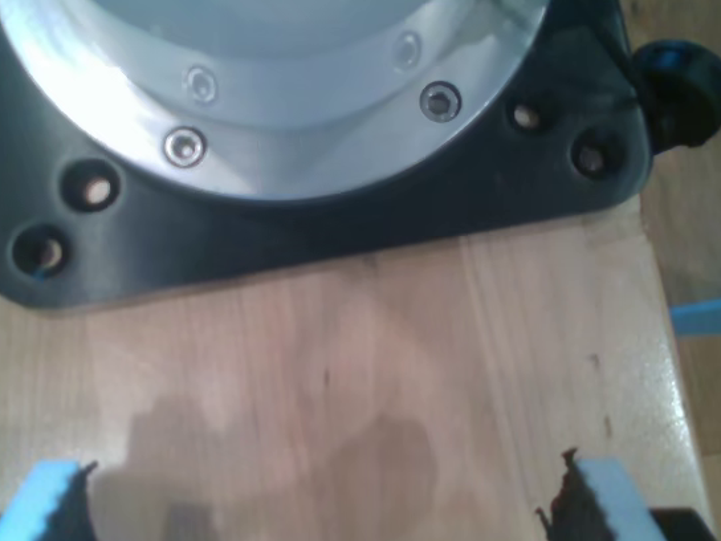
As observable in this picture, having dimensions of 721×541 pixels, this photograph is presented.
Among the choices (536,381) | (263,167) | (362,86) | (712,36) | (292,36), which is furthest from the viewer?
(712,36)

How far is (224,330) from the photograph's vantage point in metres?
0.178

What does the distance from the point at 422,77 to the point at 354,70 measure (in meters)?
0.021

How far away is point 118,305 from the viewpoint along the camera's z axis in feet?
0.582

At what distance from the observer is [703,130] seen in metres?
0.182

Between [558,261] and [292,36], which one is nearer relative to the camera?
[292,36]

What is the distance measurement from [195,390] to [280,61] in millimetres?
93

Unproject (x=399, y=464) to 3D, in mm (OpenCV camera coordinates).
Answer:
(9, 42, 177)

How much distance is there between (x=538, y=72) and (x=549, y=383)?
0.067 metres

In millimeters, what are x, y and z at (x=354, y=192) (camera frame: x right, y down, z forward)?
(-1, -16, 163)

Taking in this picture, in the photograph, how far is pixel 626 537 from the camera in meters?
0.106

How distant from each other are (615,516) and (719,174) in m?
0.995

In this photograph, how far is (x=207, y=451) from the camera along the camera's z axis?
17.6cm

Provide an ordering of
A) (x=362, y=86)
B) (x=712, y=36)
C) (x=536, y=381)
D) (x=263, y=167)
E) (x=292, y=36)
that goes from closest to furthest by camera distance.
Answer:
(x=292, y=36), (x=362, y=86), (x=263, y=167), (x=536, y=381), (x=712, y=36)

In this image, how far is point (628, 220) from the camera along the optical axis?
0.603ft

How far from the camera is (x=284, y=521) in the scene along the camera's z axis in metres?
0.175

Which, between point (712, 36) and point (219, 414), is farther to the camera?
point (712, 36)

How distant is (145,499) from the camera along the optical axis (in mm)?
174

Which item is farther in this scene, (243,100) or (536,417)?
(536,417)

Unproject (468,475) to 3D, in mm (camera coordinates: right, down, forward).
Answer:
(24, 45, 178)

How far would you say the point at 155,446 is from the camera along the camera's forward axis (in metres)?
0.175

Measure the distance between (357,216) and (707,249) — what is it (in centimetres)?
93.2

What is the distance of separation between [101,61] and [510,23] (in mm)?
81
